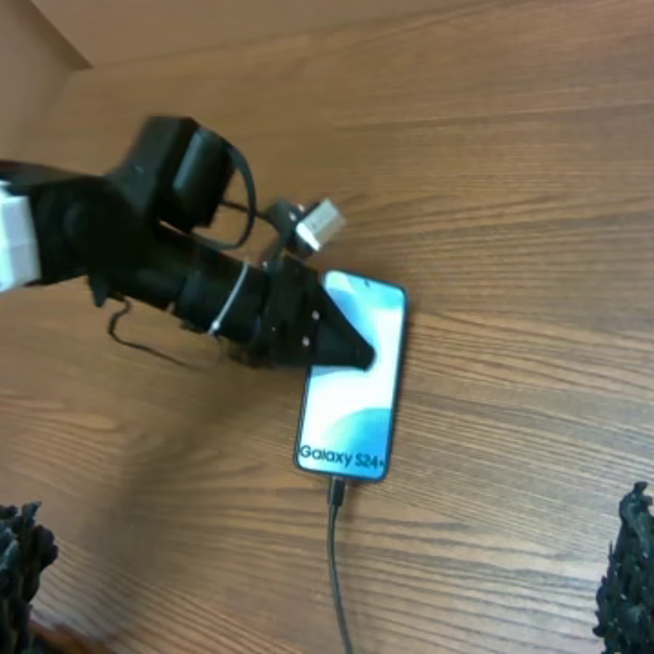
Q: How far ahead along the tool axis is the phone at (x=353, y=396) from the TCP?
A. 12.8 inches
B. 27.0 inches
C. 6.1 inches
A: A
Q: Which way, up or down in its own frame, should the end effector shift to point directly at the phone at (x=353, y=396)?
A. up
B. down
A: B
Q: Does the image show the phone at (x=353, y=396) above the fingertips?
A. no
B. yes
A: B
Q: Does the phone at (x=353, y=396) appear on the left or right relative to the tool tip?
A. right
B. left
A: A
